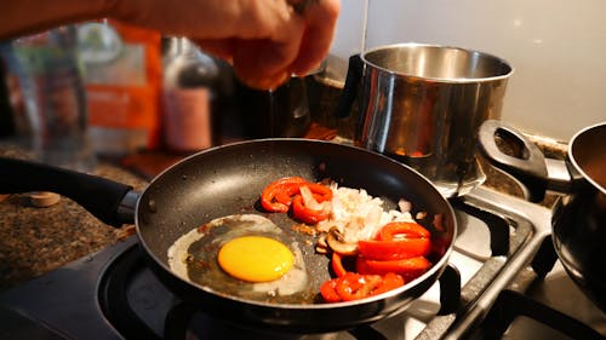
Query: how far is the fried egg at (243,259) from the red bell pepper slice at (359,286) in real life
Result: 10.6 cm
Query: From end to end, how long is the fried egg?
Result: 12.1 cm
